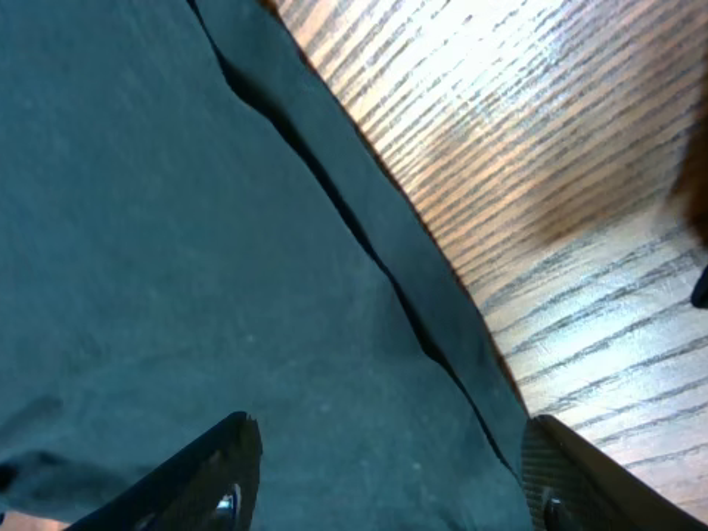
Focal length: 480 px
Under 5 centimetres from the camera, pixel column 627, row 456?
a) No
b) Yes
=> a
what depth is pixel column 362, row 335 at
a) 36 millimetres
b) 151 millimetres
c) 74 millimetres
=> b
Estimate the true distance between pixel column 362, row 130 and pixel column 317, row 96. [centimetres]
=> 1.4 centimetres
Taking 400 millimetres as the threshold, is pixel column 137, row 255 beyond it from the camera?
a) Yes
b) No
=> b
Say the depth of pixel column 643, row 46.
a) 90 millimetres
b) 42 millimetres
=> a
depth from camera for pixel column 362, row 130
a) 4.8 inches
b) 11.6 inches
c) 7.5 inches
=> a
